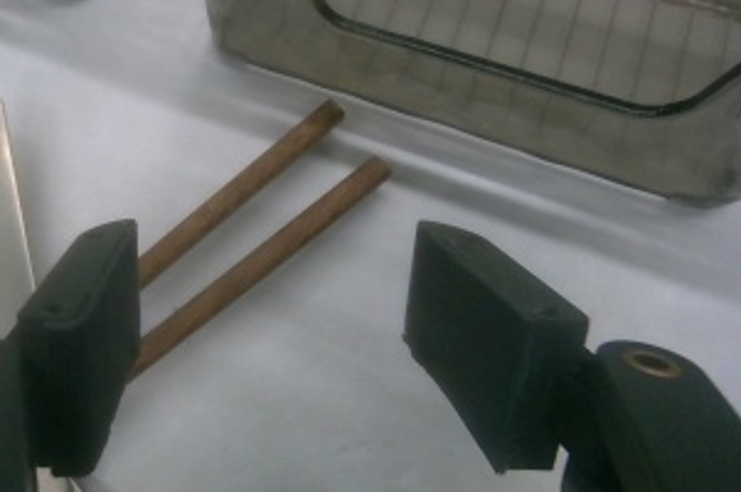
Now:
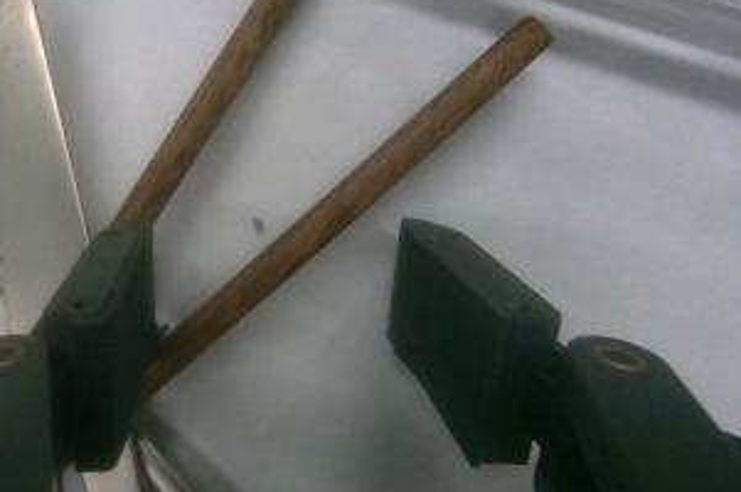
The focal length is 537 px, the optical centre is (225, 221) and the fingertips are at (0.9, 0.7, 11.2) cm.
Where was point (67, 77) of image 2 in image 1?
[32, 198]
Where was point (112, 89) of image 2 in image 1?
[65, 207]
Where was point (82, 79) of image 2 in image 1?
[44, 199]
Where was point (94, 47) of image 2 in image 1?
[55, 175]
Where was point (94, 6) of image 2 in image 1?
[56, 141]
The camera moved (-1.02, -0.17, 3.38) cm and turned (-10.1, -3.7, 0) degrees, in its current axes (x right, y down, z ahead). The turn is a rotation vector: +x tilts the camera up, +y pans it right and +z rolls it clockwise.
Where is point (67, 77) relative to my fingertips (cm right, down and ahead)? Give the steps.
In image 1: (32, 198)
Lens distortion: small
Without the rotation = (32, 198) rotated by (10.1, 3.7, 0) degrees = (66, 103)
Shift in y = 103 - 77 = 26 px
Pixels from centre = 103 - 221 = -118 px
Depth = (focal length · move down - pixels from centre · move ahead) / shift = (537 · (-0.17) - (-118) · 3.38) / 26 = (-91.29 - (-398.84)) / 26 = 307.55 / 26 = 11.8 cm
Right of the camera = (x - centre x) · depth / focal length = (67 - 225) · 11.8 / 537 = -3.5 cm
Down from the camera = (y - centre y) · depth / focal length = (77 - 221) · 11.8 / 537 = -3.2 cm
Offset = (right, down, depth) - fingertips = (-3.5, -3.2, 11.8) - (0.9, 0.7, 11.2) = (-4.4, -3.9, 0.6) cm
Between the fingers? no
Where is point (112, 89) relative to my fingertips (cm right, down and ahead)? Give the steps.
In image 1: (65, 207)
Lens distortion: small
Without the rotation = (65, 207) rotated by (10.1, 3.7, 0) degrees = (99, 112)
Shift in y = 112 - 89 = 23 px
Pixels from centre = 112 - 221 = -109 px
Depth = (focal length · move down - pixels from centre · move ahead) / shift = (537 · (-0.17) - (-109) · 3.38) / 23 = (-91.29 - (-368.42)) / 23 = 277.13 / 23 = 12.0 cm
Right of the camera = (x - centre x) · depth / focal length = (112 - 225) · 12.0 / 537 = -2.5 cm
Down from the camera = (y - centre y) · depth / focal length = (89 - 221) · 12.0 / 537 = -2.9 cm
Offset = (right, down, depth) - fingertips = (-2.5, -2.9, 12.0) - (0.9, 0.7, 11.2) = (-3.4, -3.6, 0.8) cm
Between the fingers? no
